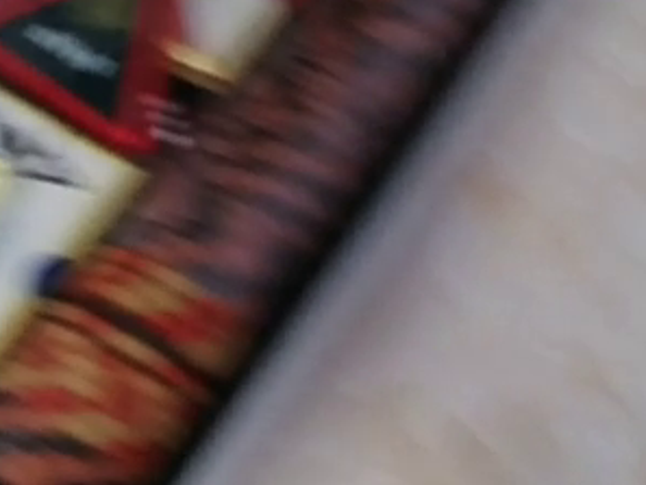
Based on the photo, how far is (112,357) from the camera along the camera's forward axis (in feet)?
0.700

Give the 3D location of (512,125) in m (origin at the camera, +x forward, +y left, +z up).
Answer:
(0.295, -0.051, 0.031)

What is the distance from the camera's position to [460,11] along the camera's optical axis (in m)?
0.265

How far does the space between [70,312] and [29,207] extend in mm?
39

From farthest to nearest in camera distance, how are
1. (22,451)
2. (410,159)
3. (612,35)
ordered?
(612,35)
(410,159)
(22,451)

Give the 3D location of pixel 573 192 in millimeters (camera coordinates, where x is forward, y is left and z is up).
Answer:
(287, -65, 13)

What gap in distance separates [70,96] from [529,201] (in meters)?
0.119

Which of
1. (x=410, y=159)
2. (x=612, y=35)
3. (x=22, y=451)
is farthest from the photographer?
(x=612, y=35)

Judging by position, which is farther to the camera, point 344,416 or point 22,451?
point 344,416

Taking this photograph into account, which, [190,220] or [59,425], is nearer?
[59,425]

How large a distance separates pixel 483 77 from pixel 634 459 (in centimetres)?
9.7

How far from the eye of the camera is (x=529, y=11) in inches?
10.77

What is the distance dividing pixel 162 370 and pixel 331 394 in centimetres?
5.5

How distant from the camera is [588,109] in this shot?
0.981ft

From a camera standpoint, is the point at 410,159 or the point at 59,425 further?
the point at 410,159

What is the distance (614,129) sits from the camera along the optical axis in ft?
0.973

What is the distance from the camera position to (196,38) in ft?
0.885

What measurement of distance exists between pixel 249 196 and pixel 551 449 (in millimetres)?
93

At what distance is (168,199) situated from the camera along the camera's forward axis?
0.758ft

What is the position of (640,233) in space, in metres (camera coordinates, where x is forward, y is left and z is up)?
(0.283, -0.082, 0.002)

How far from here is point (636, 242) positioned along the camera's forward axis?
0.925 feet

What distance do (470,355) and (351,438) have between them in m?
0.035

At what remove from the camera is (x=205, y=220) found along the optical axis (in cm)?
22.7
